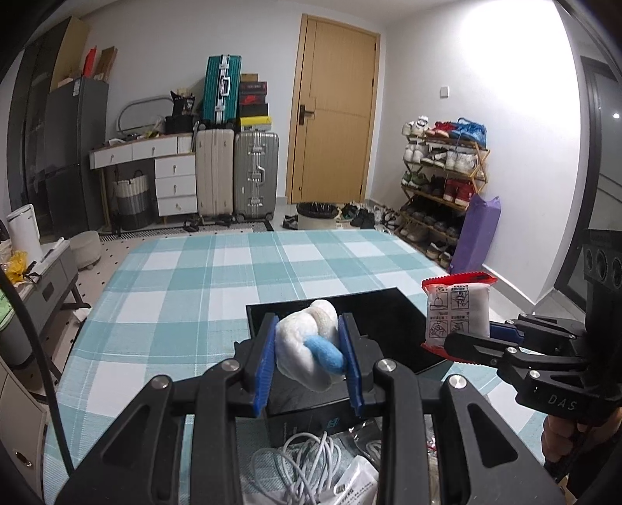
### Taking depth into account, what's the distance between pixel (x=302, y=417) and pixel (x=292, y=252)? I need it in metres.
0.39

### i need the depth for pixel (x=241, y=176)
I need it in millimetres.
1715

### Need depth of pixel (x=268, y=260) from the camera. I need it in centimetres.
46

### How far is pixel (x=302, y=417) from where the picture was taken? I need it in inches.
5

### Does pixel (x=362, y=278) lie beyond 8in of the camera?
yes

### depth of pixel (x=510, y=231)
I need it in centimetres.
110

